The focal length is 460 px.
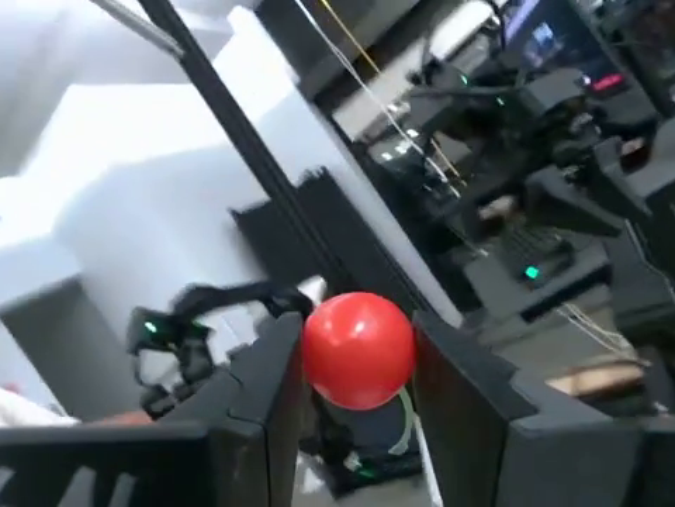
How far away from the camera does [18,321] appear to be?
2.80 m

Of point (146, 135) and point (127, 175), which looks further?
point (146, 135)

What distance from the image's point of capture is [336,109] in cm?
393.7

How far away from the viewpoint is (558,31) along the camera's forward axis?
1.24 metres

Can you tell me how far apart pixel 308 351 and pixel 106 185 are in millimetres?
3401

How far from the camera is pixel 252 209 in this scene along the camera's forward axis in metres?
3.46

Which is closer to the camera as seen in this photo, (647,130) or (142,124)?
(647,130)

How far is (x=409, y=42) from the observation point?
346.3 cm

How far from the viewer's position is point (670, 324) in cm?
56.5

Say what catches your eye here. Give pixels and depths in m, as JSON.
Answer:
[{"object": "red ball", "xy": [357, 349], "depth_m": 0.092}]

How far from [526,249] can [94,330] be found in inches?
117.11

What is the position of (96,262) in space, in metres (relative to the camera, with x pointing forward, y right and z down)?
(3.098, -1.688, 0.064)

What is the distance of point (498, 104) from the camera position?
429 millimetres

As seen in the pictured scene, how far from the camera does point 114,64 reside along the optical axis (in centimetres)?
307.0

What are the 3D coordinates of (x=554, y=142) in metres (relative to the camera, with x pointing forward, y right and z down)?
(0.401, 0.188, -0.096)

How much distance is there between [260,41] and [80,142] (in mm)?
1741

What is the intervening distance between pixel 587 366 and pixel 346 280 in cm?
43.6

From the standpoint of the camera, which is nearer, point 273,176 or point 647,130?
point 647,130
